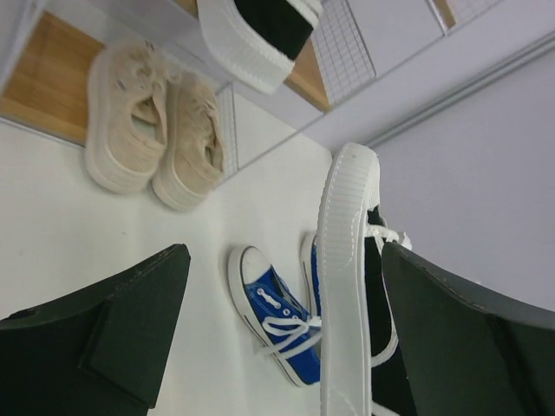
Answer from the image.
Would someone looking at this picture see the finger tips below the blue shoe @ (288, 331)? no
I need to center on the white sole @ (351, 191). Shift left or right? right
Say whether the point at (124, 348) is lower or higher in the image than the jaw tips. lower
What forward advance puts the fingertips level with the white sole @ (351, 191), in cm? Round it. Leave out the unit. 8
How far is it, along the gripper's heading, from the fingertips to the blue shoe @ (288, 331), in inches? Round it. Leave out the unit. 4
